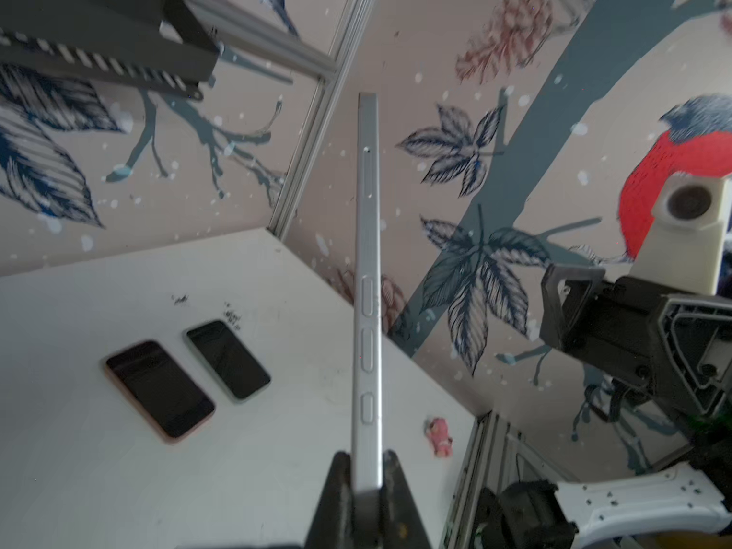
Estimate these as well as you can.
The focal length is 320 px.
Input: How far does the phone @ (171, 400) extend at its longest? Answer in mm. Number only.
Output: 146
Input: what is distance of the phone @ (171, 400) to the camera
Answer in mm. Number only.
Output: 439
